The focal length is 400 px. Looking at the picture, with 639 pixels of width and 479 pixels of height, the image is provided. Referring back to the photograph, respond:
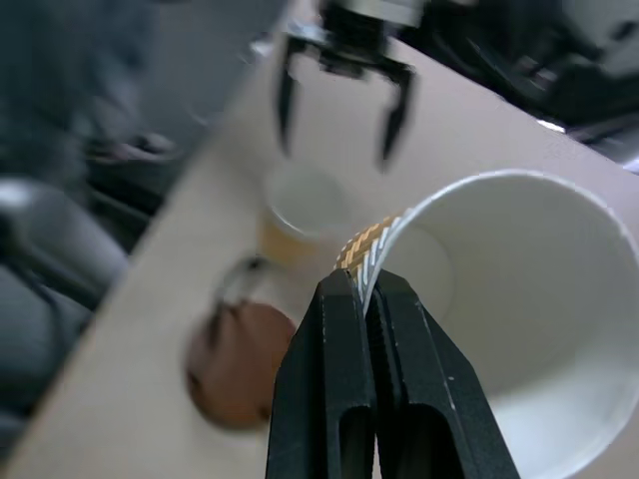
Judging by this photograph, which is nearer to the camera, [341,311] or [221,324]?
[341,311]

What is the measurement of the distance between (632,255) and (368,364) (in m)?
0.066

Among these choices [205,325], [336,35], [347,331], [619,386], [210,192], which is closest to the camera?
[347,331]

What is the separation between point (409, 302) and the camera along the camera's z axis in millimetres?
73

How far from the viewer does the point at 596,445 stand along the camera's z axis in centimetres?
8.8

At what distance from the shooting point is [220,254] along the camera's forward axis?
1.198 ft

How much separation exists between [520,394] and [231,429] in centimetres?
25.1

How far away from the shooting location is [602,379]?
0.095 m

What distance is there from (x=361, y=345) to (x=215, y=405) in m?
0.274

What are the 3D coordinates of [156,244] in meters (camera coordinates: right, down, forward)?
(-0.141, 0.005, 0.350)

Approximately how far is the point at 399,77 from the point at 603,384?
24.4cm

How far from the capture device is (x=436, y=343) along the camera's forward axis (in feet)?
0.217

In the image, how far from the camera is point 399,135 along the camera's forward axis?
0.298 m

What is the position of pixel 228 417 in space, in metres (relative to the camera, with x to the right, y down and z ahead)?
(-0.066, 0.137, 0.301)

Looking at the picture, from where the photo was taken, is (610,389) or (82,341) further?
(82,341)

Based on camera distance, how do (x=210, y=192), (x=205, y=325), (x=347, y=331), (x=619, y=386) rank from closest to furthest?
1. (x=347, y=331)
2. (x=619, y=386)
3. (x=205, y=325)
4. (x=210, y=192)

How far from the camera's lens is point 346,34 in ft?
0.873

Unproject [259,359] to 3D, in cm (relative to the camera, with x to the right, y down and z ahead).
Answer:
(-4.6, 10.0, 32.8)

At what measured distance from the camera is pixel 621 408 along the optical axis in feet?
0.293

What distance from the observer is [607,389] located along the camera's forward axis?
0.306ft

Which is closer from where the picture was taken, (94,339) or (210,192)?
(94,339)
